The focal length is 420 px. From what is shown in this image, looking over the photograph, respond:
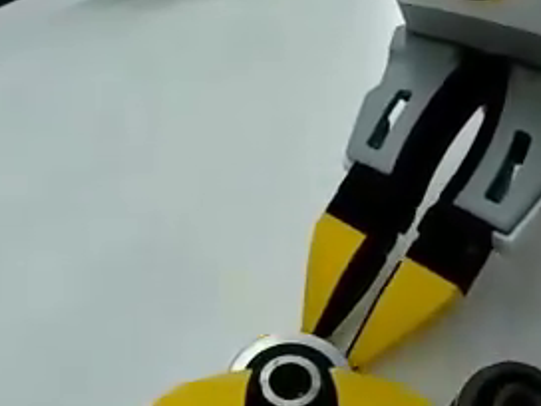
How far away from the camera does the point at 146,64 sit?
15.23 inches

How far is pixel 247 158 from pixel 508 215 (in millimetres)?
164

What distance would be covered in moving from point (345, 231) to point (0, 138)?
0.30 meters

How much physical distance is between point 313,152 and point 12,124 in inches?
10.25

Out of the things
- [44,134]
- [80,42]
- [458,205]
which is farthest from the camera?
[80,42]

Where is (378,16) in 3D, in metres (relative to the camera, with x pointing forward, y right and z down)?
(0.479, 0.133, -0.232)

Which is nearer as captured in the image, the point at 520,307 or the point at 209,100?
the point at 520,307

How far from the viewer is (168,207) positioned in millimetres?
221

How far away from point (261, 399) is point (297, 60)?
1.032 ft

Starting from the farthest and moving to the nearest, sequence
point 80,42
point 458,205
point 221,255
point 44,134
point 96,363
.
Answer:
point 80,42, point 44,134, point 221,255, point 96,363, point 458,205

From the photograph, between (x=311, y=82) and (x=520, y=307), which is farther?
(x=311, y=82)

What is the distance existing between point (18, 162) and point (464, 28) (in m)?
0.29

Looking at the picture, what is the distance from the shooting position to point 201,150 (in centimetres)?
26.2

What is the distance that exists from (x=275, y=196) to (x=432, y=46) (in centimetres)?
11.3

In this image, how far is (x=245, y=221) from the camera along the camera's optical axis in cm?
21.0

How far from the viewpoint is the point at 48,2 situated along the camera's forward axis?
0.76 metres

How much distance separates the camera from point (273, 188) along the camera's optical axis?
0.753 ft

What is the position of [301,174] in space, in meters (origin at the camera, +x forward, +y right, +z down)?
(0.237, 0.017, -0.016)

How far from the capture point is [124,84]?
35.2 cm

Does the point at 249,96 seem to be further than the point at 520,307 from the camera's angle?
Yes

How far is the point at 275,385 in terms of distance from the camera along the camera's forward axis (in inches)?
4.81

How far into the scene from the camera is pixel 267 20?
47.6 cm

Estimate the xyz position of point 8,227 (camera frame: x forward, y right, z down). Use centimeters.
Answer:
(21.4, -15.4, 1.6)
